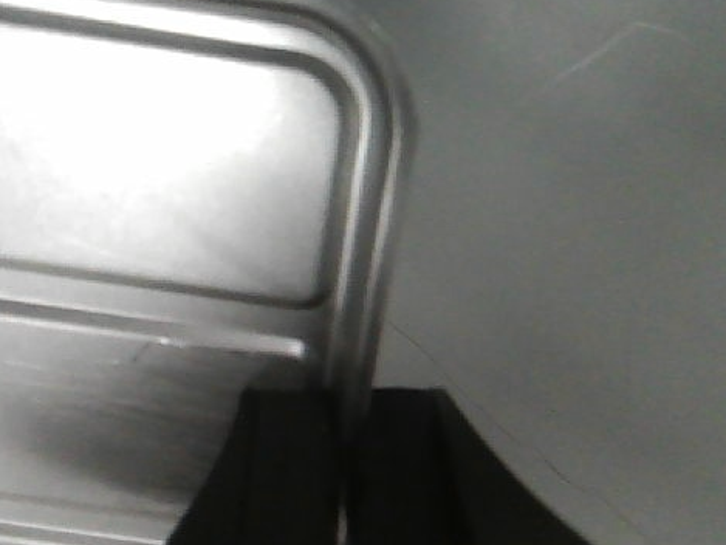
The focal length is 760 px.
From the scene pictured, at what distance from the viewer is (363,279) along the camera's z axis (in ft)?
0.363

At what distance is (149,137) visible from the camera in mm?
108

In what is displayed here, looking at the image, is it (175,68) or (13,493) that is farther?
(13,493)

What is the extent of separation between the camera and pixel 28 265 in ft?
0.374

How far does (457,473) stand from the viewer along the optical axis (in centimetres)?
9.2

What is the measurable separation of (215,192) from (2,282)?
37mm

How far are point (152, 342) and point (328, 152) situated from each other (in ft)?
0.134

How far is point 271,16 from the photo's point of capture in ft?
0.322

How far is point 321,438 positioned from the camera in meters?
0.099

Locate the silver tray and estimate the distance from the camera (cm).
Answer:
(87, 185), 11.0 cm

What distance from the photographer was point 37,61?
0.103 m

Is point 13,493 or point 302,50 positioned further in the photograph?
point 13,493

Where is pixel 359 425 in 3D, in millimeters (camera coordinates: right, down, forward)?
(0, 21, 107)

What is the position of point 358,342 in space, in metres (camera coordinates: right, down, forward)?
(-0.001, 0.010, 0.112)

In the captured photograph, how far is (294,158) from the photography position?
0.107 m

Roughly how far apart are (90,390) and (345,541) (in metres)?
0.053

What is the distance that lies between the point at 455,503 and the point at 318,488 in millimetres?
16
